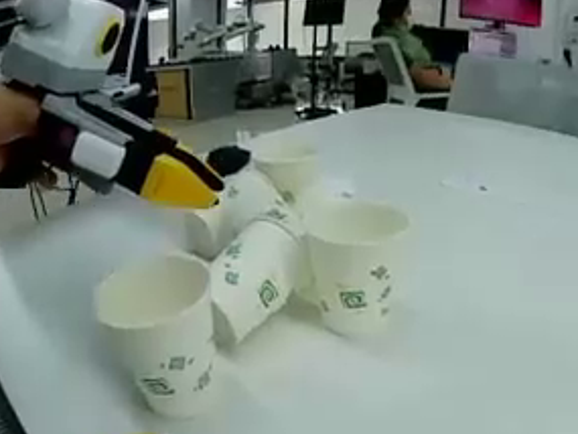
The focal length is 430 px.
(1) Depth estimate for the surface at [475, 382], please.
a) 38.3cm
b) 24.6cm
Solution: b) 24.6cm
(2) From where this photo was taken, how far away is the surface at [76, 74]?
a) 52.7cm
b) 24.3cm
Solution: b) 24.3cm
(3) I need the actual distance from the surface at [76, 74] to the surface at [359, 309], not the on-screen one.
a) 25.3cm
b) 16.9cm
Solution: a) 25.3cm
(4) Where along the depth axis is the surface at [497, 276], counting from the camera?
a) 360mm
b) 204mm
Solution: a) 360mm
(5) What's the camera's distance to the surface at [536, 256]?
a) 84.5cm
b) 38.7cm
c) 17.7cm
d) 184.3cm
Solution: b) 38.7cm
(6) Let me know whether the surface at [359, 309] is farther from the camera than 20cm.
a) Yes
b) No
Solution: a) Yes
